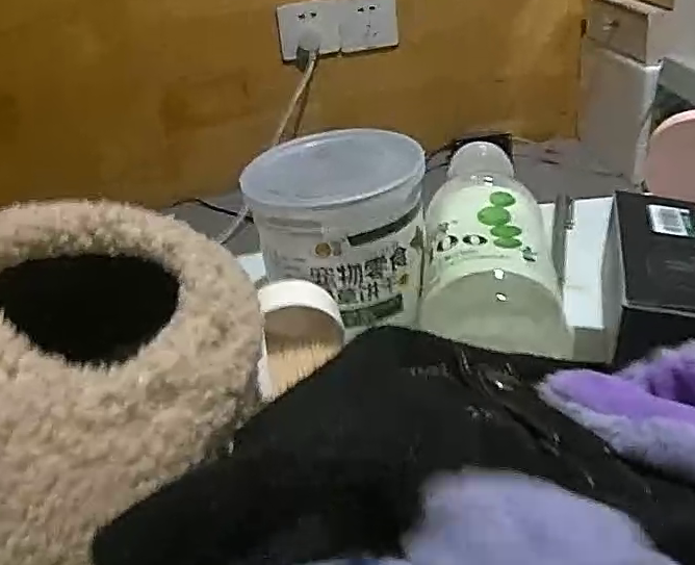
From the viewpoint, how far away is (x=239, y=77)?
0.92m

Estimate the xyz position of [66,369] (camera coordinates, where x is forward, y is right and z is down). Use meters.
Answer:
(0.162, -0.078, 0.020)

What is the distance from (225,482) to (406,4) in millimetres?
895

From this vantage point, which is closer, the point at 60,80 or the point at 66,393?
the point at 66,393

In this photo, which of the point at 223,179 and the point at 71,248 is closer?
the point at 71,248

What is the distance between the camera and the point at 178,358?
17.2cm

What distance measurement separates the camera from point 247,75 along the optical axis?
0.92m

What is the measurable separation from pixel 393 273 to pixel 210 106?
73.1cm

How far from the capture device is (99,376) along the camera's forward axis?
0.16 meters

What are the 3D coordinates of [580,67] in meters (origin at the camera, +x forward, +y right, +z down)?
(0.950, 0.354, -0.363)

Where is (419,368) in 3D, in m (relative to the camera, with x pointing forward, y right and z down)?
(0.169, 0.019, 0.023)

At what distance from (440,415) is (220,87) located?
0.88 metres

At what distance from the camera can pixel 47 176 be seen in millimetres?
946

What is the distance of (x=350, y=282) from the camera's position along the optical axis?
29.7 centimetres

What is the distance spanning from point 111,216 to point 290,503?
135mm

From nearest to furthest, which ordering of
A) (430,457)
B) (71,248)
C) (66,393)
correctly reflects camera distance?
(430,457) < (66,393) < (71,248)

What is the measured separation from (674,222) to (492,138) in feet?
2.46

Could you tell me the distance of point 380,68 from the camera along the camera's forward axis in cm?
94.0

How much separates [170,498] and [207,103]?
2.897ft

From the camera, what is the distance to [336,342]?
0.29 meters

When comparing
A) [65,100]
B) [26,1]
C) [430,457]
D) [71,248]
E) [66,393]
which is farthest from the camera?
[65,100]

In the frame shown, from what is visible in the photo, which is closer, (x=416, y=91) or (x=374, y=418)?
(x=374, y=418)

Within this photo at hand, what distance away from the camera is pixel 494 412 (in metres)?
0.14
